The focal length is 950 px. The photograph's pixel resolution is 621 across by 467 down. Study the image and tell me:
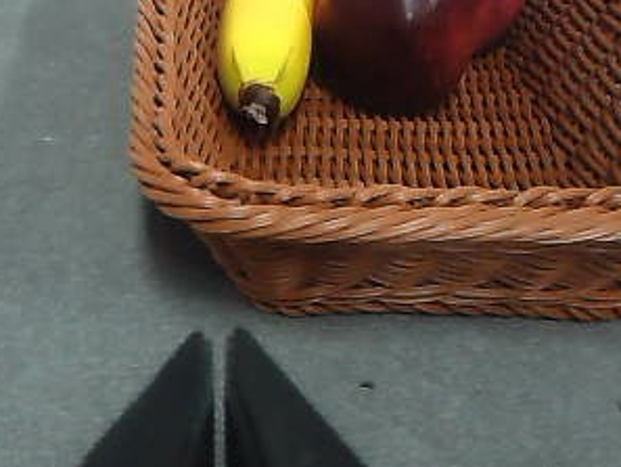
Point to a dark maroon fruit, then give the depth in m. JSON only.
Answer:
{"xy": [396, 19], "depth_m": 0.352}

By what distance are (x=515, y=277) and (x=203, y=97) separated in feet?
0.402

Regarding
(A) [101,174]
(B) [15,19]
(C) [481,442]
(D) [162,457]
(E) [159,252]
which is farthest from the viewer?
(B) [15,19]

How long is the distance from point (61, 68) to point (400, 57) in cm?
15.5

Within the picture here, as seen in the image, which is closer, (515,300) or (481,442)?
(481,442)

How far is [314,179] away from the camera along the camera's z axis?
354 millimetres

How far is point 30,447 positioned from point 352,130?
0.183m

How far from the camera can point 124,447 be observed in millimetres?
93

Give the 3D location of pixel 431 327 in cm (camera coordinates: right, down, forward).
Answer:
(3.8, 2.9, 30.9)

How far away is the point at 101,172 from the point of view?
35.4cm

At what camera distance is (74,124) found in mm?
378

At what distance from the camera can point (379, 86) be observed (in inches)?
14.53

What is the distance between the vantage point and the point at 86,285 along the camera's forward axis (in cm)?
30.6

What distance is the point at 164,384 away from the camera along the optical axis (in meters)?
0.107

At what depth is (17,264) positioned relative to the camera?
0.310m

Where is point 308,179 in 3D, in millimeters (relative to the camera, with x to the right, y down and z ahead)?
(-1, -20, 353)

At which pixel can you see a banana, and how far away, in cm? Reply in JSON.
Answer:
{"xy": [279, 3], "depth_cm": 36.5}

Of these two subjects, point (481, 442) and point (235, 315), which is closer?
point (481, 442)

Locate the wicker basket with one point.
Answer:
(456, 191)

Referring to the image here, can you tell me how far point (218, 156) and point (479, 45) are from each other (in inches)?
5.66
